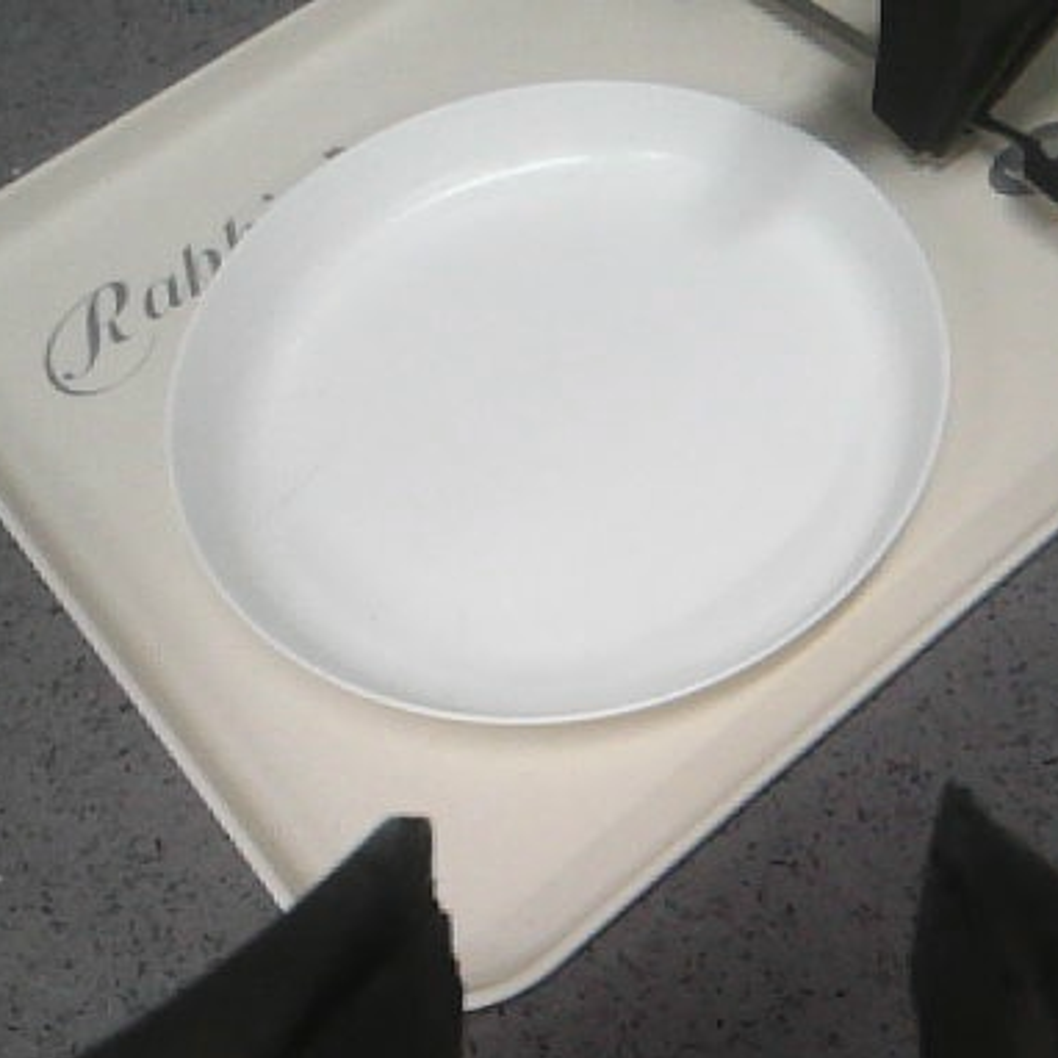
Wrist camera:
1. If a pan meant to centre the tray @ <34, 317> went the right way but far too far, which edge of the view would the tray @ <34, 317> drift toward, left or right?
right
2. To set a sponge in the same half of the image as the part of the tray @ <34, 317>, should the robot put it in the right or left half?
left
